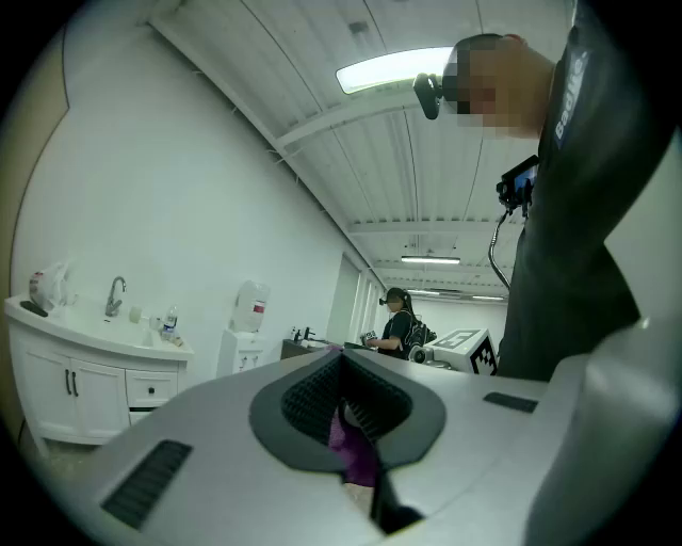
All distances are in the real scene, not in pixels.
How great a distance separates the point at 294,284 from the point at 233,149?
5.584 feet

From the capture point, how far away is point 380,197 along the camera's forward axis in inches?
88.96

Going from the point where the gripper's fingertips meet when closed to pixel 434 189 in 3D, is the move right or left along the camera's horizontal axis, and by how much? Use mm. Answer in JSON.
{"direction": "right", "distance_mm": 1255}

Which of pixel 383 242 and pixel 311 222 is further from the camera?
pixel 383 242

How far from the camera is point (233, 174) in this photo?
122.7 centimetres

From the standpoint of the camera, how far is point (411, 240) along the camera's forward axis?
10.222 ft

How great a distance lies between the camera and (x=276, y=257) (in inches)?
71.24

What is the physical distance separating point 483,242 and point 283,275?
358.8 cm

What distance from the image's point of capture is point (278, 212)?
70.26 inches

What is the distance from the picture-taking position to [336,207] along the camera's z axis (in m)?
2.590

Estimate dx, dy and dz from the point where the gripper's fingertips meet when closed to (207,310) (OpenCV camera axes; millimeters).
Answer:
(-1146, 269, 1012)

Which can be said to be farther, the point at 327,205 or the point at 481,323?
the point at 481,323

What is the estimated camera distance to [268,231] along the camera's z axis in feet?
5.498

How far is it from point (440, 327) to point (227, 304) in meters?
5.104

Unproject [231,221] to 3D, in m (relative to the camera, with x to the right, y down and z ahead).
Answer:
(-1.011, -0.485, 1.289)

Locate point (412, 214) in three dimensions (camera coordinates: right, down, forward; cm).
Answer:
(120.0, -96.9, 244.1)

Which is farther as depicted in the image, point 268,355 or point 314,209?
point 314,209

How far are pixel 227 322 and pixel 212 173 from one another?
136.0 cm

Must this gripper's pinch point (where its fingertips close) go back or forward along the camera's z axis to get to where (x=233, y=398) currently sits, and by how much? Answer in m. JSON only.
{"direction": "back", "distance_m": 0.060}

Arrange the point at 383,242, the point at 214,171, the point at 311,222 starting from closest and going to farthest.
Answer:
1. the point at 214,171
2. the point at 311,222
3. the point at 383,242

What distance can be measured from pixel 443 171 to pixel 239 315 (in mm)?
2702

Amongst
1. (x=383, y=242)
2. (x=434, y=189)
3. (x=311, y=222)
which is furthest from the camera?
(x=383, y=242)

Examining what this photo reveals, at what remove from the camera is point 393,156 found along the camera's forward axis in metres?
1.566

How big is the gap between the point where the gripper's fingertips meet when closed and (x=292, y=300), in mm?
2083

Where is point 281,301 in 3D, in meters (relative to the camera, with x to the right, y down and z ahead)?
(-0.725, 0.347, 1.902)

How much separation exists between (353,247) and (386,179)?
6.329 feet

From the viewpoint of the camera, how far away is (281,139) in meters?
1.364
